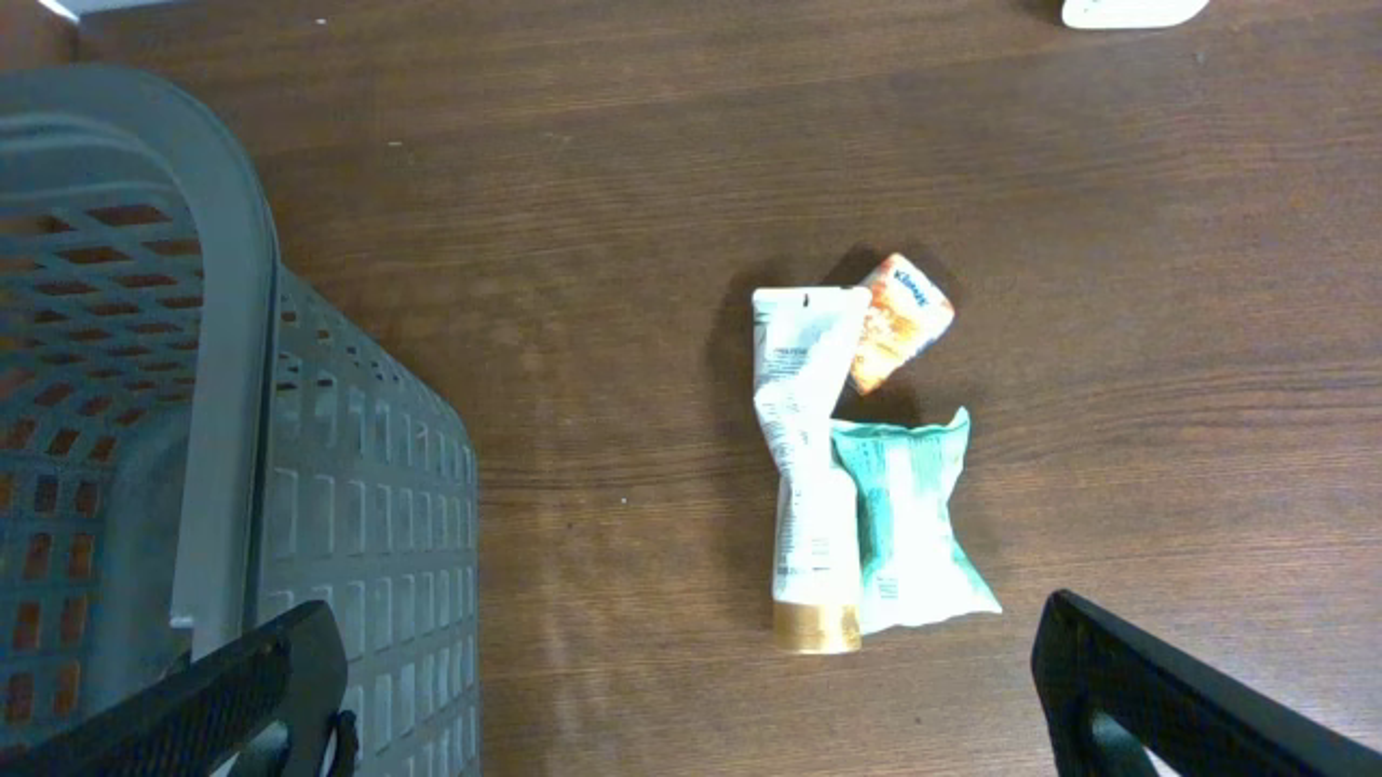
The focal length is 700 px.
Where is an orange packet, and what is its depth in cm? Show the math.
Location: (910, 320)
Edges: (855, 354), (928, 281)
Apparent size = √((928 − 855)² + (354 − 281)²) = 103 px
True size ≈ 6.5 cm
Depth = focal length × true size ÷ apparent size = 700 × 6.5 ÷ 103 = 44.2 cm
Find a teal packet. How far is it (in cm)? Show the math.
Location: (903, 462)
Edges: (900, 428), (931, 622)
Apparent size = √((931 − 900)² + (622 − 428)²) = 196 px
True size ≈ 10.5 cm
Depth = focal length × true size ÷ apparent size = 700 × 10.5 ÷ 196 = 37.5 cm
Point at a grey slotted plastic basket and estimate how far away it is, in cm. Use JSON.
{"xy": [238, 462], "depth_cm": 16.5}
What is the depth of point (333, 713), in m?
0.094
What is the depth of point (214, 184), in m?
0.178
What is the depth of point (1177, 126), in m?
0.457
